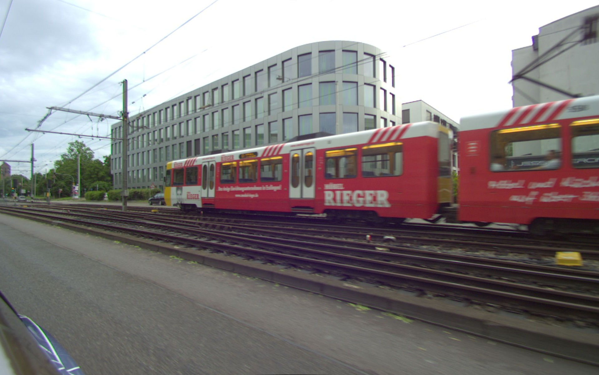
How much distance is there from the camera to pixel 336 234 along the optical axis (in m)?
9.72

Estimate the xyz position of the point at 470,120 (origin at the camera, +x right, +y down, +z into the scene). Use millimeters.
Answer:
(5282, -1931, 9358)

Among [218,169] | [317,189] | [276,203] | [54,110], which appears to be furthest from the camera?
[54,110]

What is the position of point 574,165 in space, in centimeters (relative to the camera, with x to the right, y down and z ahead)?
(681, -50, 760)

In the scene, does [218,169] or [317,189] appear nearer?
[317,189]

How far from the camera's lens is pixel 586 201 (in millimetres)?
7127

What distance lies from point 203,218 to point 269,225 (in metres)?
4.45

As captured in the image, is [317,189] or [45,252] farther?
[317,189]

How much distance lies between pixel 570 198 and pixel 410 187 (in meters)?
3.81

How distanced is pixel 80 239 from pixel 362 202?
9.38 metres

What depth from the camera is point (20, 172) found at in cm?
5508

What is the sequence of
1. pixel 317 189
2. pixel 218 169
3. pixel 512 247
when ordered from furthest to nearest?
pixel 218 169
pixel 317 189
pixel 512 247

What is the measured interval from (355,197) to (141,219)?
12432 millimetres

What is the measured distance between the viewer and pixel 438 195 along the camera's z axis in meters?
9.29

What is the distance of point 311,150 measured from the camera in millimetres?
12712

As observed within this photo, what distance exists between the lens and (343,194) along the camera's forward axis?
11.6 meters

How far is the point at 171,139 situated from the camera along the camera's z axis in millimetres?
56528

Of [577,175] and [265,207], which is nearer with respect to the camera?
[577,175]

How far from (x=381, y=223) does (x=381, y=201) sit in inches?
37.9

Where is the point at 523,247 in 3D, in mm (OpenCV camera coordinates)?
(5136, 1322, 6976)

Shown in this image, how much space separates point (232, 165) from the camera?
54.4 ft

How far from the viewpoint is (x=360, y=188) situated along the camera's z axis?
36.3ft

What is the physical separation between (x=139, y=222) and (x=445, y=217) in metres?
12.6
